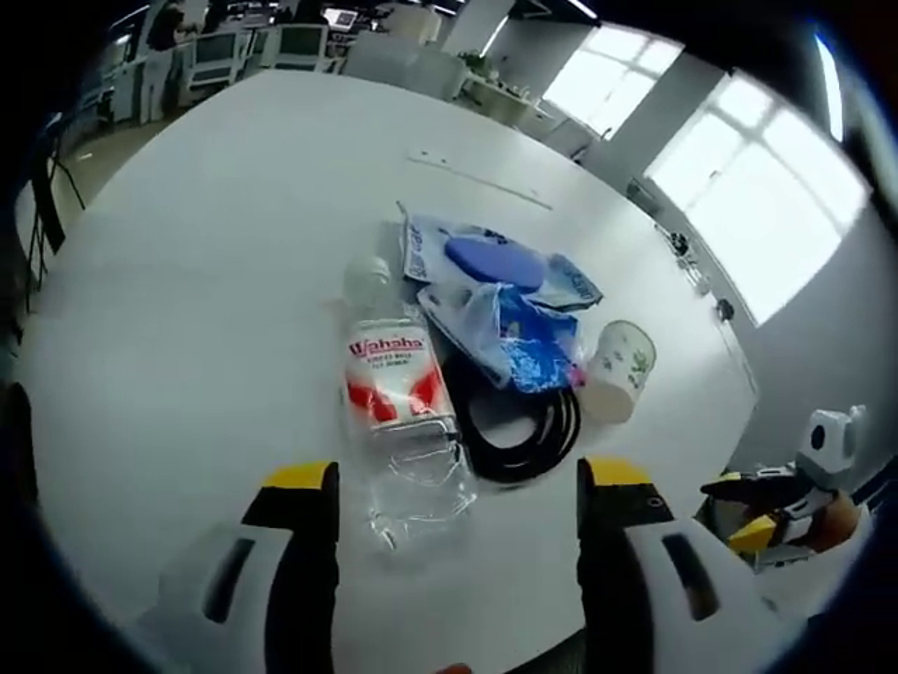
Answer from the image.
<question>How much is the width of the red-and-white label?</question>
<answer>about 0.045 m</answer>
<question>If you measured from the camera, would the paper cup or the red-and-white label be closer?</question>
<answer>the red-and-white label</answer>
